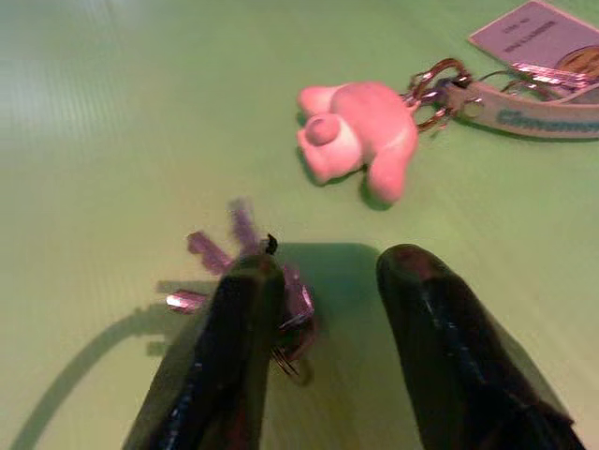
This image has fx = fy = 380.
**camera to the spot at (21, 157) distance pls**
0.147 m

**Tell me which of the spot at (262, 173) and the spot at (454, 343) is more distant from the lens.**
the spot at (262, 173)

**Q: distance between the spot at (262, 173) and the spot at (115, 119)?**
0.070 m

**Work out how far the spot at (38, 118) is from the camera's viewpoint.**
0.157 m

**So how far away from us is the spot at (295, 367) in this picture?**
0.104 m

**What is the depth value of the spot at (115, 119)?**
0.155 m

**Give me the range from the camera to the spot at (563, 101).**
0.136 m

